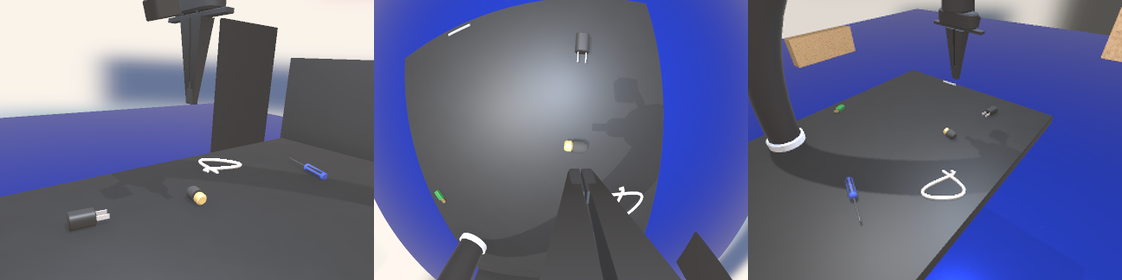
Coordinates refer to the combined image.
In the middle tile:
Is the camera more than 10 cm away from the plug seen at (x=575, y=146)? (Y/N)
Y.
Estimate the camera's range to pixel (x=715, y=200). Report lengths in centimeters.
Around 116.4 cm.
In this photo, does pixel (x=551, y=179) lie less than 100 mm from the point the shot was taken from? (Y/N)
N.
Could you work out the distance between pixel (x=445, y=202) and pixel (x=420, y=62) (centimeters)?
~36.7 cm
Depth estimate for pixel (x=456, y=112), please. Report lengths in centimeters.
Around 25.7 cm.
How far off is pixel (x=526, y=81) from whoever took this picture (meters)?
It's about 0.243 m away.
